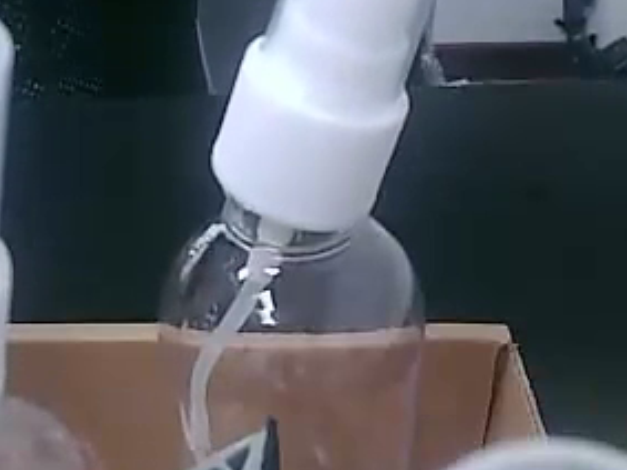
Question: From this vantage point, how far off is the spot at (406, 65)? Reply in plain English.
Answer: The camera is separated from the spot at (406, 65) by 4.8 in.

Question: Which lies at a shorter distance from the camera: the spot at (625, 63) or the spot at (1, 304)? Reply in plain English.
Answer: Checking the spot at (625, 63) against the spot at (1, 304), the one with less depth is the spot at (1, 304).

Question: In terms of depth, which comes first from the camera: the spot at (111, 176) or the spot at (269, 229)? Reply in plain English.
Answer: Of the spot at (111, 176) and the spot at (269, 229), the camera is closer to the spot at (269, 229).

Question: From this vantage point, how far off is the spot at (346, 242)? Reply in plain English.
Answer: The picture puts the spot at (346, 242) at a depth of 5.4 in.

Question: Is distance camera to the spot at (399, 225) smaller than 7 in? (yes/no)
Answer: No.

Question: How far apart are the spot at (406, 65) and the spot at (269, 229) in real space, point to point? Reply in plain English.
Answer: The Euclidean distance from the spot at (406, 65) to the spot at (269, 229) measures 1.1 in.

